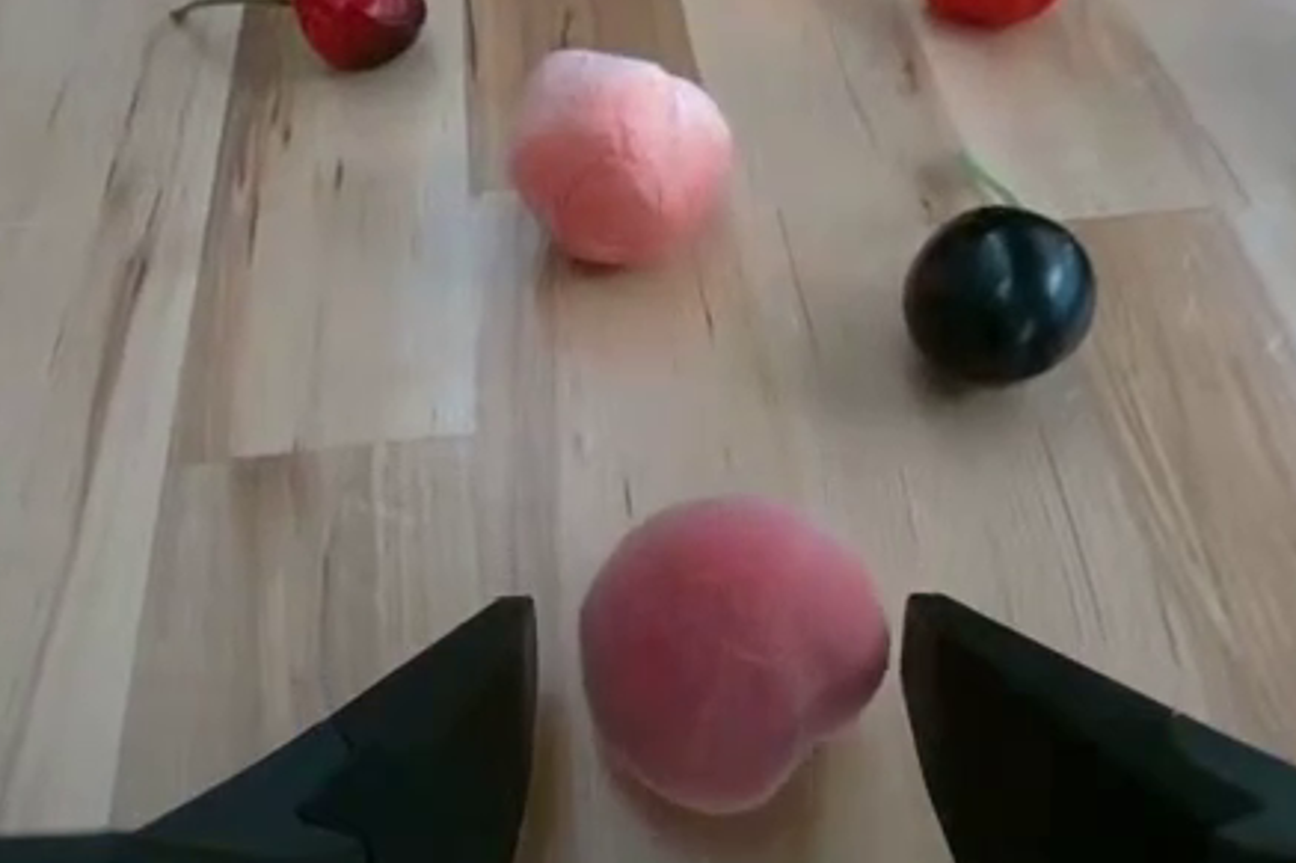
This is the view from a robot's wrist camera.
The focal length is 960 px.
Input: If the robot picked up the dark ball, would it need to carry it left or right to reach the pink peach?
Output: left
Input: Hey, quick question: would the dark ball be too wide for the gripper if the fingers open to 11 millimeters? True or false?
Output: true
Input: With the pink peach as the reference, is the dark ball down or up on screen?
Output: up
